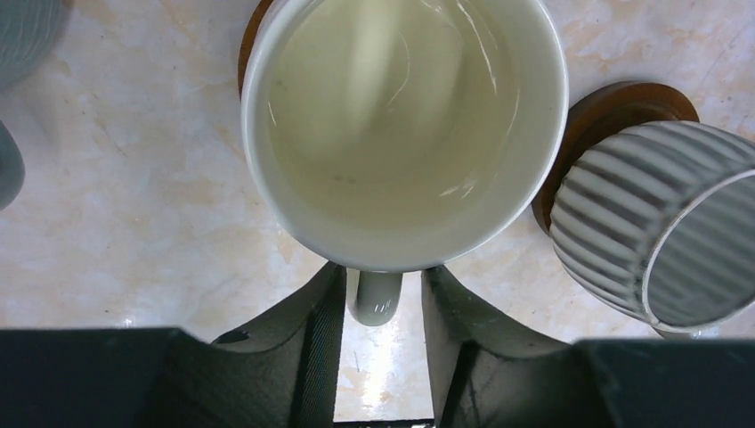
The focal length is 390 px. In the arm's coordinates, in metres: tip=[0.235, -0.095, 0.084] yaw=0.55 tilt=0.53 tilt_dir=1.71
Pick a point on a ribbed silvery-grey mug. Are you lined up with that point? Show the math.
Ribbed silvery-grey mug: pixel (659, 232)
Where the gripper would land: (383, 264)
Offset right in the picture ≈ 0.114 m
Offset up in the picture ≈ 0.008 m
Picture right, in the arm's axes = (cos(yaw), sin(yaw)) = (cos(0.55), sin(0.55)) = (0.853, 0.523)
Picture up, in the arm's axes = (-sin(yaw), cos(yaw)) = (-0.523, 0.853)
Move = offset right × picture right + offset up × picture up = 0.114 × (0.853, 0.523) + 0.008 × (-0.523, 0.853) = (0.093, 0.066) m
Target = tip + move = (0.235, -0.095) + (0.093, 0.066) = (0.328, -0.029) m
Length of the move = √(0.093² + 0.066²) = 0.114 m
Lined up (within 0.02 m)? 0.114 ≥ 0.02, so no
